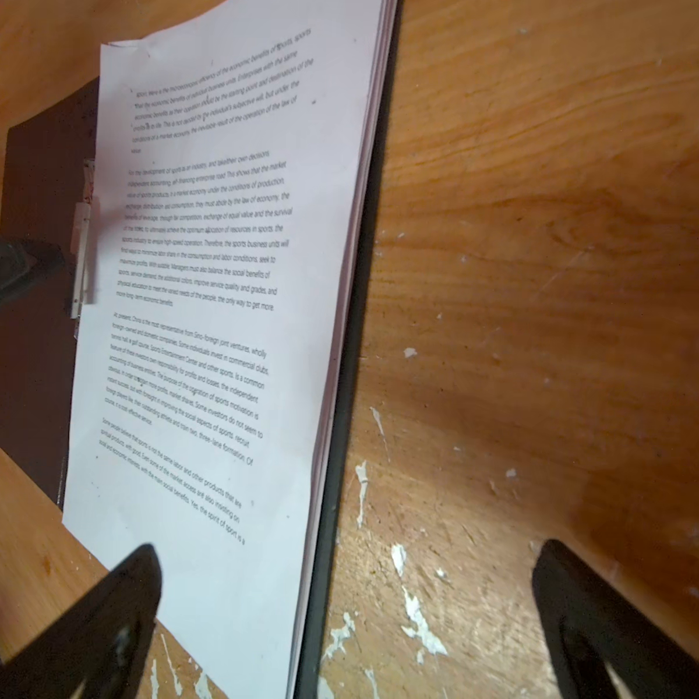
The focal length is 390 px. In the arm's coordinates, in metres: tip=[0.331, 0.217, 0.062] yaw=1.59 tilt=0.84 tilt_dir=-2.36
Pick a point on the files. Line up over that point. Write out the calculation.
Files: pixel (215, 303)
Spot straight below the gripper: (424, 513)
Offset right in the picture ≈ -0.107 m
Offset up in the picture ≈ 0.076 m
Picture right, in the arm's axes = (cos(yaw), sin(yaw)) = (cos(1.59), sin(1.59)) = (-0.019, 1.000)
Picture up, in the arm's axes = (-sin(yaw), cos(yaw)) = (-1.000, -0.019)
Move = offset right × picture right + offset up × picture up = -0.107 × (-0.019, 1.000) + 0.076 × (-1.000, -0.019) = (-0.074, -0.108) m
Target = tip + move = (0.331, 0.217) + (-0.074, -0.108) = (0.257, 0.109) m
Length of the move = √((-0.074)² + (-0.108)²) = 0.131 m
Lined up already (within 0.02 m)? 0.131 ≥ 0.02, so no
